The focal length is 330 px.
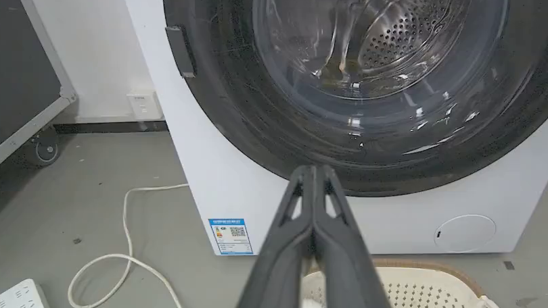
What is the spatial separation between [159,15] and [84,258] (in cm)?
62.4

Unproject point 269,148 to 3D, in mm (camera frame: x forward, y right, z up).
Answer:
(476, -6, 6)

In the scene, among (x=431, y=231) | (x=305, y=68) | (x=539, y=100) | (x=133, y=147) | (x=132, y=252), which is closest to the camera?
(x=539, y=100)

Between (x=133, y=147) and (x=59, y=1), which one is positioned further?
(x=133, y=147)

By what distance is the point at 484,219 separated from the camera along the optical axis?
54.4cm

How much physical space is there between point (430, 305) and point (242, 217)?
35.3 centimetres

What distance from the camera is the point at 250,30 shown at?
16.99 inches

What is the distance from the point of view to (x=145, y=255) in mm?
777

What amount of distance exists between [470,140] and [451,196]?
14.7 centimetres

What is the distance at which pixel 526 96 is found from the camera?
1.191ft

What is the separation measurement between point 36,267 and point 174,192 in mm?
332

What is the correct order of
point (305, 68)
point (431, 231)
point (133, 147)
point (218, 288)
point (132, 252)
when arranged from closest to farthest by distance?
1. point (305, 68)
2. point (431, 231)
3. point (218, 288)
4. point (132, 252)
5. point (133, 147)

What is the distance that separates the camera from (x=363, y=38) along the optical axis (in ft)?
1.45

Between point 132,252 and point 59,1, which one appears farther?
point 59,1

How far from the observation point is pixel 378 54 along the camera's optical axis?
451 millimetres

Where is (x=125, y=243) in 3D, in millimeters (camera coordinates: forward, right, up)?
(815, -341, -208)

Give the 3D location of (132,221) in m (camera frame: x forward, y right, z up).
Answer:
(0.873, -0.348, -0.168)

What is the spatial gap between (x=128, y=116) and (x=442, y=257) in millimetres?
1065

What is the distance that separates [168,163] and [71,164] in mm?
331

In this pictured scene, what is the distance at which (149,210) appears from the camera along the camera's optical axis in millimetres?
895

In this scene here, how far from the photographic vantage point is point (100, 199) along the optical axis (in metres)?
0.97

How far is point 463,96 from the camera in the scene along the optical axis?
0.41 metres

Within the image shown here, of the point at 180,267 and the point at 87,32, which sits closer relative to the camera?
the point at 180,267
